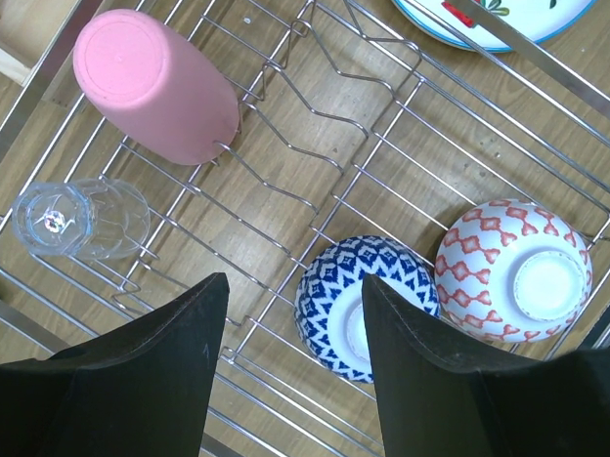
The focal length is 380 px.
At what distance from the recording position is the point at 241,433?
32.9 centimetres

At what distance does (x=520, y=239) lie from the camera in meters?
0.261

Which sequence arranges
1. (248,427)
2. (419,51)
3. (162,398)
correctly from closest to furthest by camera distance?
(162,398)
(419,51)
(248,427)

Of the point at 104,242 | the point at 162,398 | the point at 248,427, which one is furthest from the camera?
the point at 248,427

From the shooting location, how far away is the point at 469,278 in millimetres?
273

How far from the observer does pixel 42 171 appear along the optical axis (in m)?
0.333

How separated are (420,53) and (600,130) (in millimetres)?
173

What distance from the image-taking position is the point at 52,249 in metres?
0.240

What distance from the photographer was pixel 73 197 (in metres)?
0.240

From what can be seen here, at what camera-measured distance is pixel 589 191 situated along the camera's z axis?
0.331 metres

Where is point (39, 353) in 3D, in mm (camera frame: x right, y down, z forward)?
(-238, 113, 342)

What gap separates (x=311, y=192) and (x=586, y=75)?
0.849ft

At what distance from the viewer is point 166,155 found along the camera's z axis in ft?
0.905

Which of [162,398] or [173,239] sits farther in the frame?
[173,239]

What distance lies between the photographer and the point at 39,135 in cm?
33.2

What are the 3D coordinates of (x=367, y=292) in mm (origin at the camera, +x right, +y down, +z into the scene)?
(22, 23, 138)

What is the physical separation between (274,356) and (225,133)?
197 millimetres

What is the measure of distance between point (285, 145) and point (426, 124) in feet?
0.400

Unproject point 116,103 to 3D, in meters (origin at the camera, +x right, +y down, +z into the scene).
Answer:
(-0.097, -0.064, 0.199)

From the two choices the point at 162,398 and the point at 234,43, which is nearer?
the point at 162,398

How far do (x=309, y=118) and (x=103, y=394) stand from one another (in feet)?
0.974

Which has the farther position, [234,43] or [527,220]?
[234,43]
